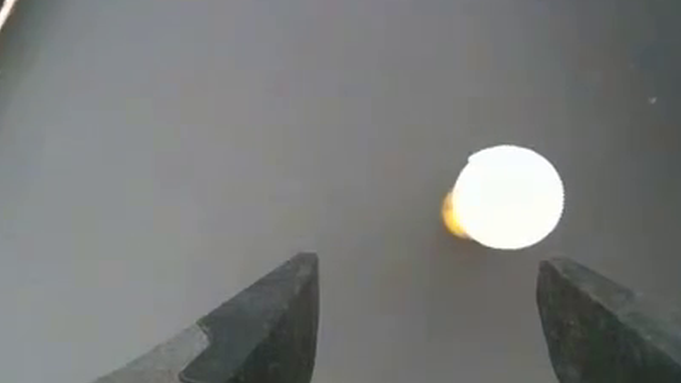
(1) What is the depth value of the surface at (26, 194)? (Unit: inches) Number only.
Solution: 8.4
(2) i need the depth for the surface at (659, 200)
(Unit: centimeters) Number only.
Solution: 19.8
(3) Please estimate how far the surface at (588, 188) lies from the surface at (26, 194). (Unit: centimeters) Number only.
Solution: 21.1
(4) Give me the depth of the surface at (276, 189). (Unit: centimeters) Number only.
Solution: 20.8
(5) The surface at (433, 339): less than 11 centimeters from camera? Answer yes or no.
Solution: No.
